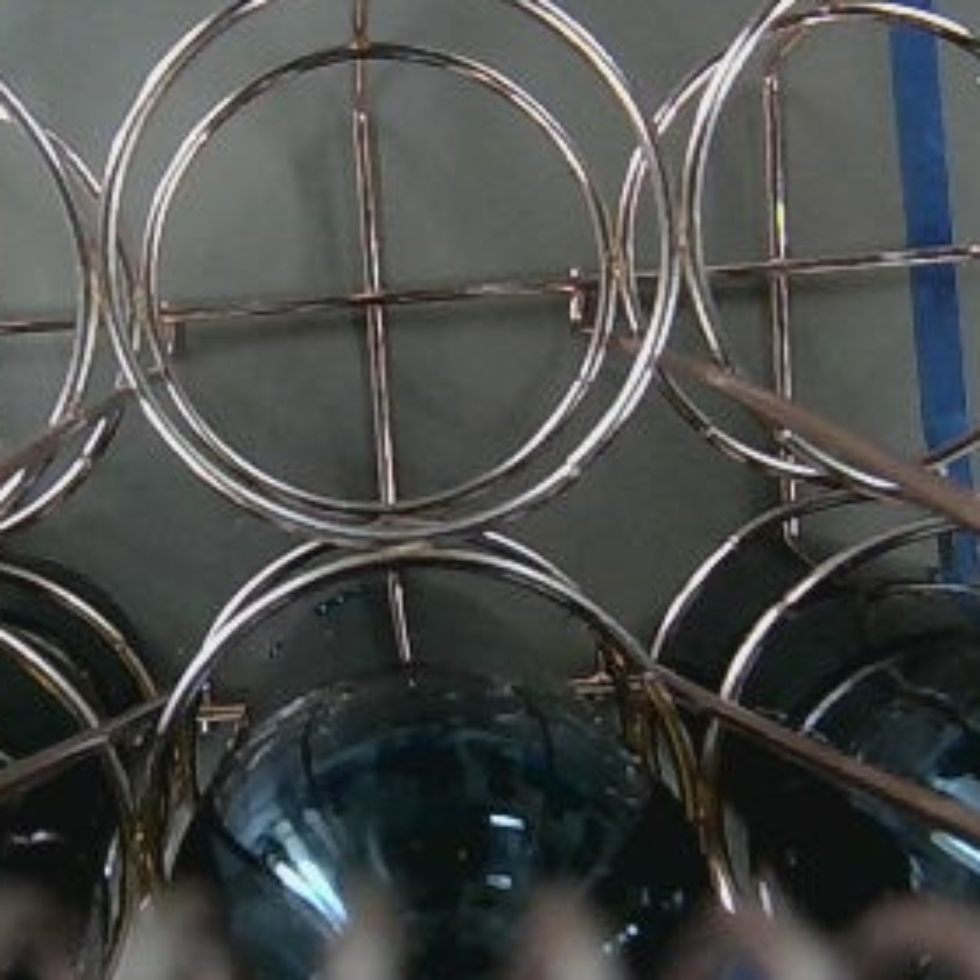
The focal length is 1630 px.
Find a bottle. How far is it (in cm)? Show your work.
Pixel: (456, 792)
Endpoints: (236, 958), (633, 760)
Apparent size = sqrt((633 - 236)^2 + (958 - 760)^2) = 444 px
Real size ≈ 5.5 cm
Distance from the camera = focal length * real size / apparent size = 1630 * 5.5 / 444 = 20.2 cm
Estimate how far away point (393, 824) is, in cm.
19.4
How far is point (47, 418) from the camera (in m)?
0.355
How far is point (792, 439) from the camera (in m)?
0.349
